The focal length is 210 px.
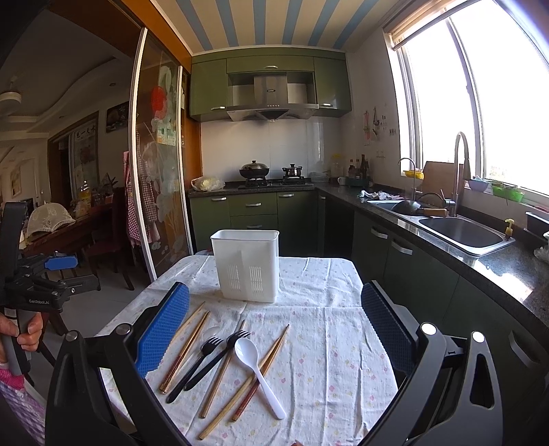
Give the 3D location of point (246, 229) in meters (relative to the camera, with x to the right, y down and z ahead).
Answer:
(-0.266, 0.027, 2.140)

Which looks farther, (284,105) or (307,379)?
(284,105)

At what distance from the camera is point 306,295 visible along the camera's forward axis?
1.618 ft

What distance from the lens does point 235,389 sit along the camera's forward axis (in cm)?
24.8

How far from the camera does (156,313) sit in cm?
7.9

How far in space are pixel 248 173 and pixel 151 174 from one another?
3.493 ft

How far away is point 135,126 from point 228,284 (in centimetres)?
117.8

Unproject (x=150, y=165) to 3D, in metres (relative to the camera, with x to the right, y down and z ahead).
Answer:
(-0.879, -0.439, 1.304)

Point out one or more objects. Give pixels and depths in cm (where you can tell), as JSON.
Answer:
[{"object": "sink", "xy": [463, 233]}, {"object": "white spoon", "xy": [256, 365], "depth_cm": 28.8}, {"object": "white plastic utensil holder", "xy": [248, 268], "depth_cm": 45.0}, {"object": "white floral cloth", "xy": [326, 343], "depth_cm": 33.3}]

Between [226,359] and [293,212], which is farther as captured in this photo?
[293,212]

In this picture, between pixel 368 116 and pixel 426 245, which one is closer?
pixel 426 245

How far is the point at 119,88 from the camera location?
202.9 cm

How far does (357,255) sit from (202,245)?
5.284 feet

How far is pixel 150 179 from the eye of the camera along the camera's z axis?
1303mm

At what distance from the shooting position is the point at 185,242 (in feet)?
6.38

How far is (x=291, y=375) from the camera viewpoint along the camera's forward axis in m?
0.27

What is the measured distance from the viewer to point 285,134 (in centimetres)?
240.4
